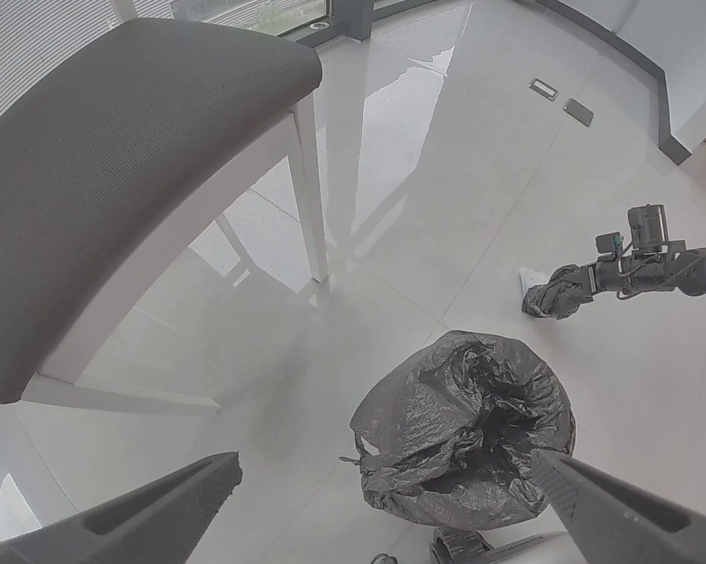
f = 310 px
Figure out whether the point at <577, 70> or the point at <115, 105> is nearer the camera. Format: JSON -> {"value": "point at <115, 105>"}
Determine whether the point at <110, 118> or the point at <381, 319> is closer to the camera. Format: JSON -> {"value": "point at <110, 118>"}
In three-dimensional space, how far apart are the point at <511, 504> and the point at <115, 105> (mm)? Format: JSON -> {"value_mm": 528}
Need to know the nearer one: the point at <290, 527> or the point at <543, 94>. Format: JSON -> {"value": "point at <290, 527>"}
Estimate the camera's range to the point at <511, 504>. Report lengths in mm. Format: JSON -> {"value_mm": 256}
